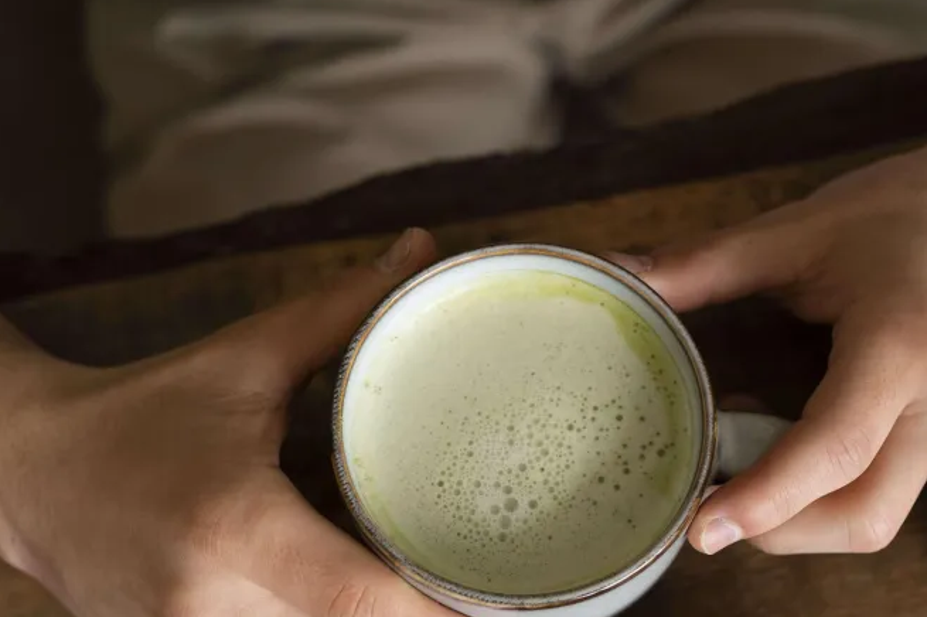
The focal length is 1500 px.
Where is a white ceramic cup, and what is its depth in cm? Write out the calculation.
Pixel: (612, 583)
Opposite edges: (439, 265), (646, 590)
Size in pixels = sqrt((646 - 439)^2 + (590 - 265)^2) = 385 px
Physical size: about 8.7 cm
Depth = focal length * physical size / size in pixels = 1500 * 8.7 / 385 = 33.9 cm
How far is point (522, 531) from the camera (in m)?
0.342
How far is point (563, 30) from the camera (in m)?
0.502
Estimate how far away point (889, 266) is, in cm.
37.7
